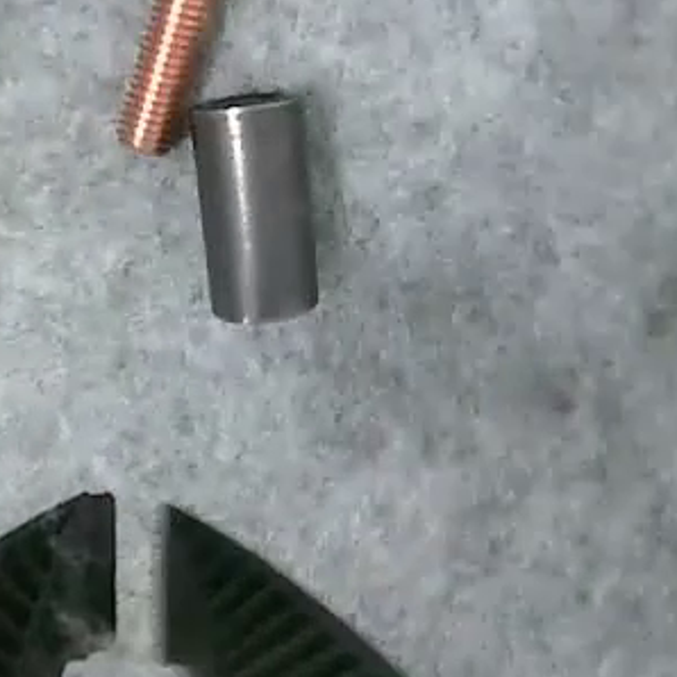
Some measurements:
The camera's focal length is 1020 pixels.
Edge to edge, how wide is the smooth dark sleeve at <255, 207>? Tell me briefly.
About 0.018 m across.
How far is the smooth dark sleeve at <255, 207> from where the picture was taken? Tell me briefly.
Approximately 0.159 m.
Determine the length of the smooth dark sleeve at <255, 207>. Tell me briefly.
Somewhere around 0.036 m.
